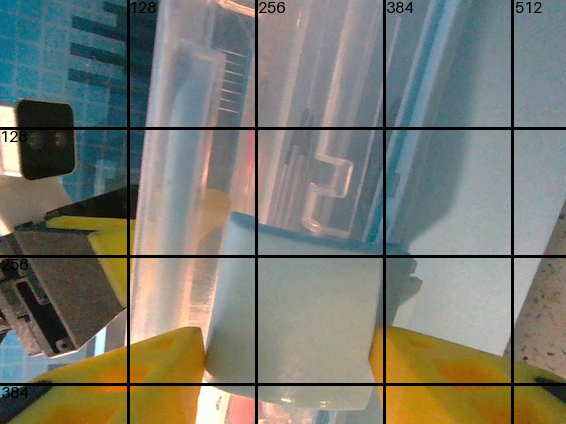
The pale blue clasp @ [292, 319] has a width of 4.2 cm.
